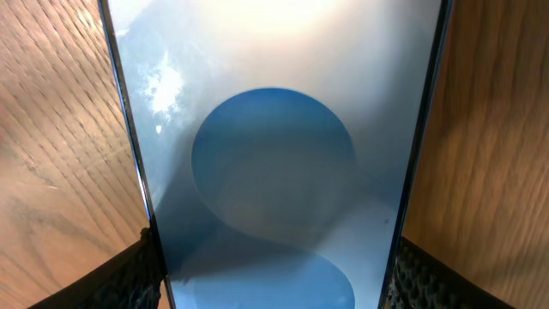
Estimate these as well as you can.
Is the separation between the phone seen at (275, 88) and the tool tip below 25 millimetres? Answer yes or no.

No

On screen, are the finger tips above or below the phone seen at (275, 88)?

Below

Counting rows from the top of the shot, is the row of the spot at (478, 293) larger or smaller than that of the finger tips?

Larger

